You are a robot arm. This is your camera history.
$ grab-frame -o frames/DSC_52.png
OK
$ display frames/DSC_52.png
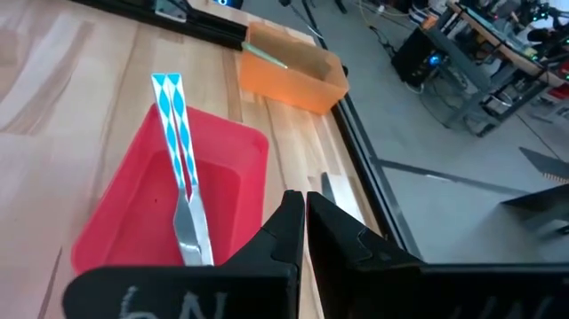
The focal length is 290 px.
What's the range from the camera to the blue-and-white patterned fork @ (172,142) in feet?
1 foot.
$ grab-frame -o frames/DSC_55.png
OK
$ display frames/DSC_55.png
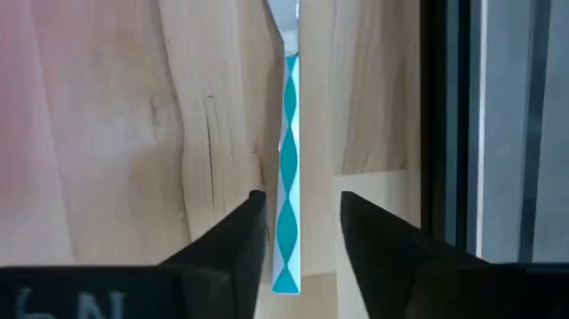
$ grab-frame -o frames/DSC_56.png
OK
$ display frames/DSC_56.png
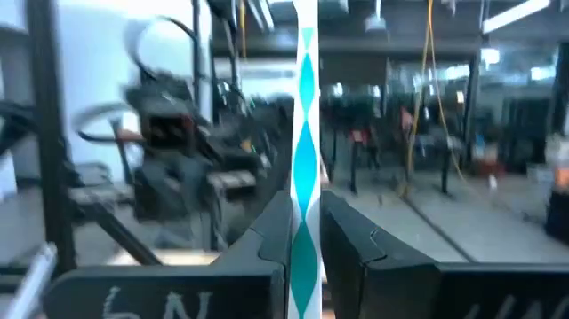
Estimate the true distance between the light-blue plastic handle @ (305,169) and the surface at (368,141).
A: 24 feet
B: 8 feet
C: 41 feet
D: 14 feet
D
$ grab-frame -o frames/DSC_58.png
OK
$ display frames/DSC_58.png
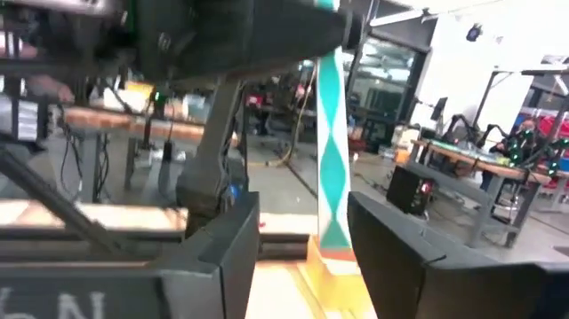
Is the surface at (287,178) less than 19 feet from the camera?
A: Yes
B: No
A
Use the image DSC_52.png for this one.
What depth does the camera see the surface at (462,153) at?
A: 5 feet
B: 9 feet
B
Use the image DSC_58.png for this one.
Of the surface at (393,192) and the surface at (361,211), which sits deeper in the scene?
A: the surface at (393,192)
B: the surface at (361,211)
A
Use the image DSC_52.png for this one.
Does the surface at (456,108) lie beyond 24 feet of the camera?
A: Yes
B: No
B
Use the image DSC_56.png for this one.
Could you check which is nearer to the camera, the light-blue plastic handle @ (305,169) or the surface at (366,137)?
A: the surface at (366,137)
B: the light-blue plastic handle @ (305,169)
B
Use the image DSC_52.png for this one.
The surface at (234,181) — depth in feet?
1 foot.
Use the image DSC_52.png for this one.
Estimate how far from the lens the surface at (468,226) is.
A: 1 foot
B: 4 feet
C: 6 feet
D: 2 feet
C
